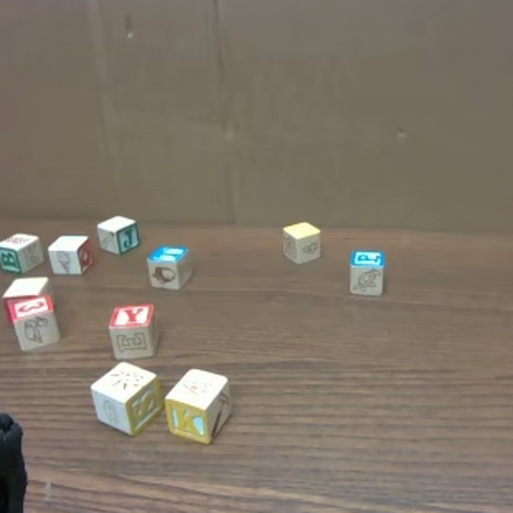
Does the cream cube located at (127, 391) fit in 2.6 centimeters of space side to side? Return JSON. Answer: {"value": false}
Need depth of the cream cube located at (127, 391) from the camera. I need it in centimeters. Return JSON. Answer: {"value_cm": 33.4}
